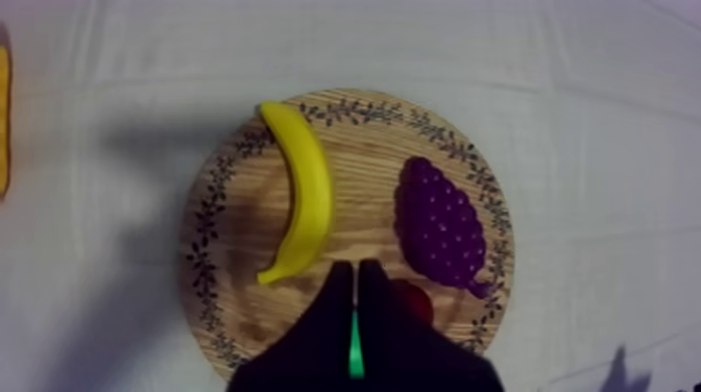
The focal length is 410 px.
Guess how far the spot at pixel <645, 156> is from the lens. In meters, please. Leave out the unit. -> 0.463
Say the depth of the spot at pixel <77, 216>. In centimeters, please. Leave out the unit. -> 33.3
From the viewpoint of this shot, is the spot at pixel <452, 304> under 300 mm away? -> nope
